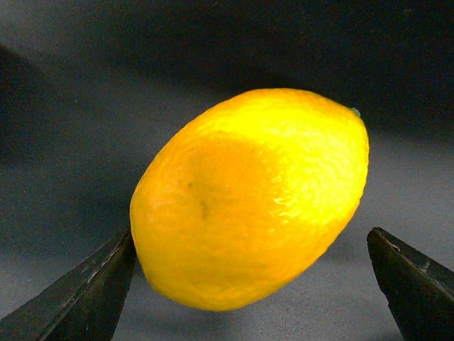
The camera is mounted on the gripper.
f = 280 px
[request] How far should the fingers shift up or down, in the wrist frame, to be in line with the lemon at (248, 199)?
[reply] Up by 28 mm.
